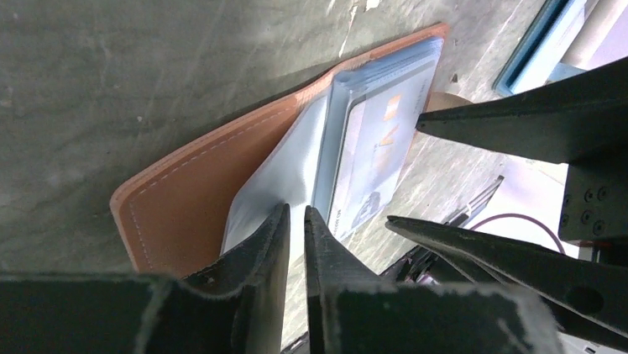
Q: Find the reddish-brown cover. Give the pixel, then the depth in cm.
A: [175, 210], 10.4 cm
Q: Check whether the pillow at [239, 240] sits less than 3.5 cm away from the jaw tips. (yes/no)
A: Can't see any pillow.
